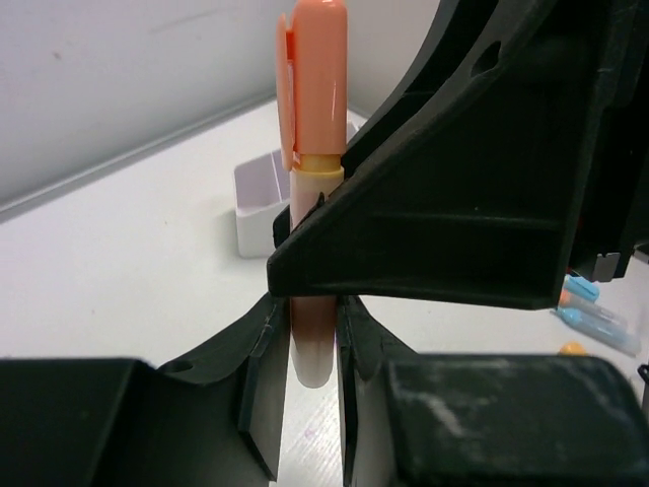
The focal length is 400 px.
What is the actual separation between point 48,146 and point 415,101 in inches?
22.69

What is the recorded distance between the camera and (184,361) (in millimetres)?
77

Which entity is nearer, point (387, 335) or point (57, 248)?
point (387, 335)

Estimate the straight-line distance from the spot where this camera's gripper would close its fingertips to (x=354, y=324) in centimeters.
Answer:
4.9

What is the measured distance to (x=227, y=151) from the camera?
62.4 cm

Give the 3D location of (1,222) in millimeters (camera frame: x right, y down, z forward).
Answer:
(-391, -31, 470)

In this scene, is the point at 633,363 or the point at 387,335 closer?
the point at 387,335

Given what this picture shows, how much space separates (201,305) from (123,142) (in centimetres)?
34.3

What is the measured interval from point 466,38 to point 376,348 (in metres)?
0.097

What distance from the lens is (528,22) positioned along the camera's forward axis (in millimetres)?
79

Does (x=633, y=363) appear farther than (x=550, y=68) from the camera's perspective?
Yes

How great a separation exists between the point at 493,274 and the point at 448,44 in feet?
0.235

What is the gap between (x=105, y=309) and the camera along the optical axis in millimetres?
409

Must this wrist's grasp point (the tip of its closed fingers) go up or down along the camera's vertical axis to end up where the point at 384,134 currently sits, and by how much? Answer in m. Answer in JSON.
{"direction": "up", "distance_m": 0.053}

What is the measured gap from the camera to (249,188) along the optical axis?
1.524 feet

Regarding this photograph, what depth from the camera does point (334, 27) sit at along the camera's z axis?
98 millimetres

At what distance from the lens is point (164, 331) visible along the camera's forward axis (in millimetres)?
403

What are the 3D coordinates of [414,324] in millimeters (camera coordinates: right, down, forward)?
(99, 86, 453)

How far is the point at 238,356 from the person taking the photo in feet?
0.266

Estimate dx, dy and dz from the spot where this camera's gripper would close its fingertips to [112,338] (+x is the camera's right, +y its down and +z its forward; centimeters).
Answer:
(-20.8, 7.3, 24.0)

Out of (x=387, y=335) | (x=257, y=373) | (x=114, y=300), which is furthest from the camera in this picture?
(x=114, y=300)

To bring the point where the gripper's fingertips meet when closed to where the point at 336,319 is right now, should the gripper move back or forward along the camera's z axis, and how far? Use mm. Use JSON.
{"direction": "back", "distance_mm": 22}

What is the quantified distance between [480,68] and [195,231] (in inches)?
18.09

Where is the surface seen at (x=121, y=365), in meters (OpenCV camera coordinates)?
(-0.018, 0.010, 0.034)

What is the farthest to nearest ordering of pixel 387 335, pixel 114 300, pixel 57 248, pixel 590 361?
pixel 57 248 → pixel 114 300 → pixel 387 335 → pixel 590 361

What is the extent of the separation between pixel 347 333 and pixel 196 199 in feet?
1.604

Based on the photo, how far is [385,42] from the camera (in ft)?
2.416
